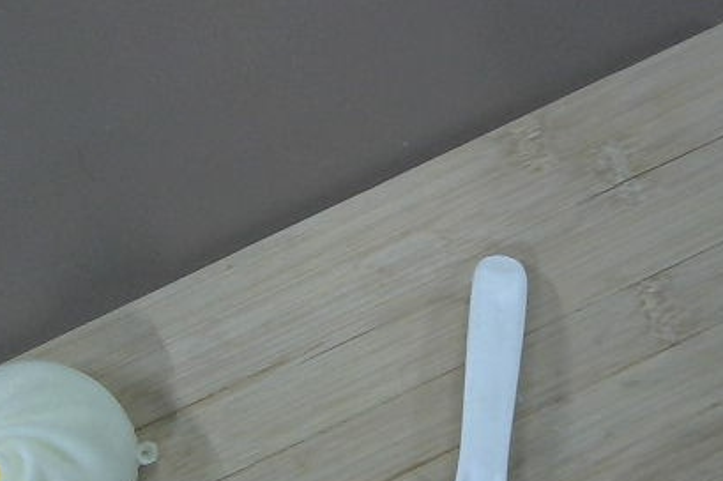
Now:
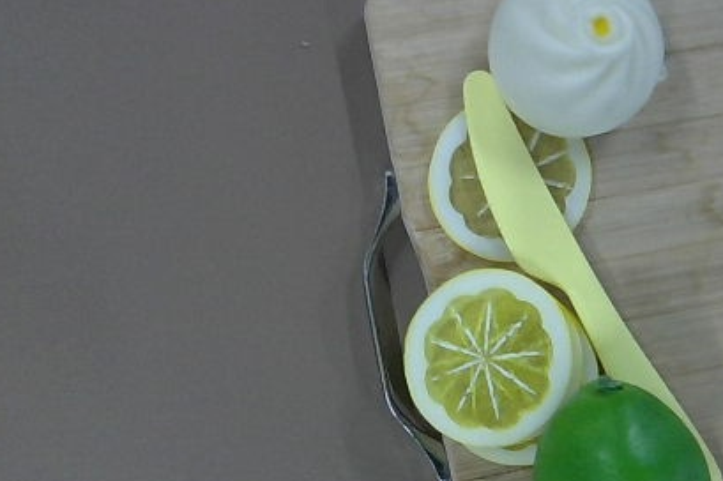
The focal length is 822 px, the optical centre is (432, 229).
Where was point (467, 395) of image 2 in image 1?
out of view
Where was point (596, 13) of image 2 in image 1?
out of view
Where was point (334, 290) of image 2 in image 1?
out of view
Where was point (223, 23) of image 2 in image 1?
out of view
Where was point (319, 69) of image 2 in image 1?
out of view
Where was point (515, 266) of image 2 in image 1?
out of view
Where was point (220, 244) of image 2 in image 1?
out of view
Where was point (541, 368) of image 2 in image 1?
out of view
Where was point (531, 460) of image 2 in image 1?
out of view
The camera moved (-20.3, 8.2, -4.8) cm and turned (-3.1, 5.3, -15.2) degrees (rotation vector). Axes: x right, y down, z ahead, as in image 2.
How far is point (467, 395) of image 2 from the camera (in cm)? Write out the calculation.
Same point in image 1: out of view, so can't triangulate
Estimated depth ≈ 27.3 cm
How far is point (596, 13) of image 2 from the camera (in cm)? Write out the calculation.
Same point in image 1: out of view, so can't triangulate
Estimated depth ≈ 25.9 cm
